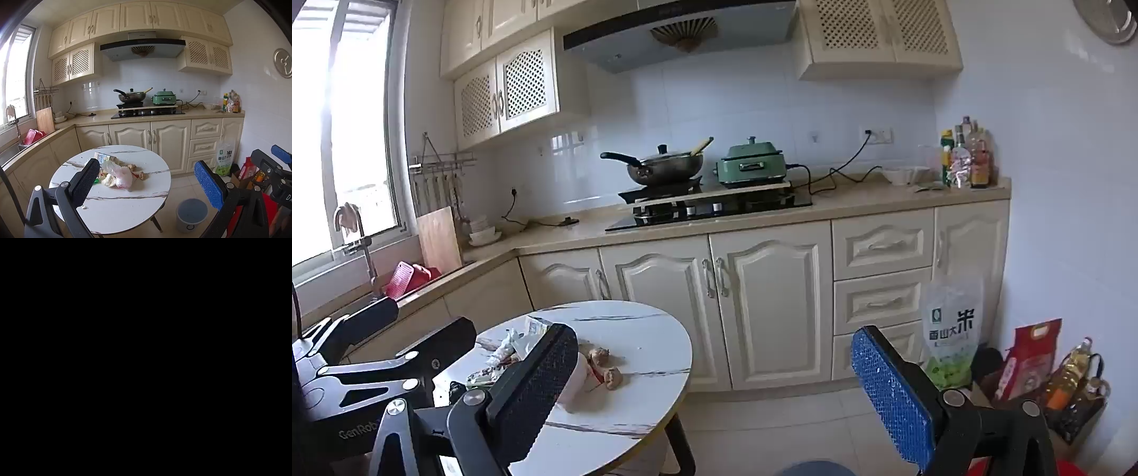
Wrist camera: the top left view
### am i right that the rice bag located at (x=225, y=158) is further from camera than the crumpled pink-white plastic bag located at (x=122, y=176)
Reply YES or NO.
YES

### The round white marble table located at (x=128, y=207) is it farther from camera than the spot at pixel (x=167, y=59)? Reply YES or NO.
NO

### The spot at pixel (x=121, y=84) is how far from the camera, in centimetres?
The camera is 162.2 centimetres from the spot at pixel (x=121, y=84).

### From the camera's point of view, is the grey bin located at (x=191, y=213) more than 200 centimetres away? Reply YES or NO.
NO

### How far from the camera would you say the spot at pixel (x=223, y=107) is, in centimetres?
That's 136.1 centimetres.

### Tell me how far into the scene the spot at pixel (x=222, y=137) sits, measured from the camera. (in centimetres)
It's 127.4 centimetres away.

